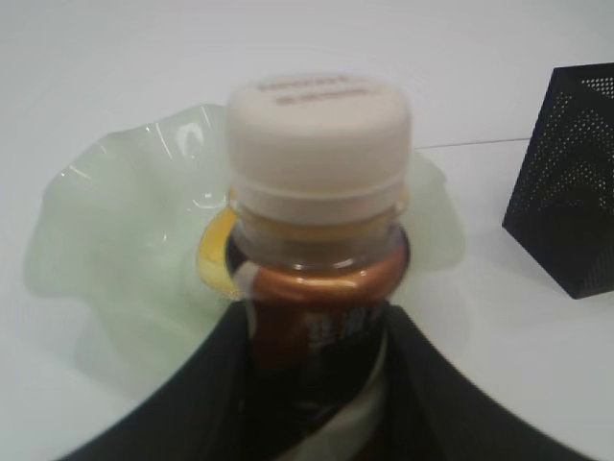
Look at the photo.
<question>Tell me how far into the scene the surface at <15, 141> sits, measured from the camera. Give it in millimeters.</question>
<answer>394mm</answer>
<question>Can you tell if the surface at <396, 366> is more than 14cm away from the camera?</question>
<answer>no</answer>
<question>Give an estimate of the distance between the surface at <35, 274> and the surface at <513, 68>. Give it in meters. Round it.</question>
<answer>0.54m</answer>
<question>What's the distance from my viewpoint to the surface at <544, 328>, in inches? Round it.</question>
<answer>10in</answer>
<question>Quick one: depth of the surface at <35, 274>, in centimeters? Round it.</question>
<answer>21cm</answer>
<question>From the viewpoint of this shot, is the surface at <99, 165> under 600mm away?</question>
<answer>yes</answer>
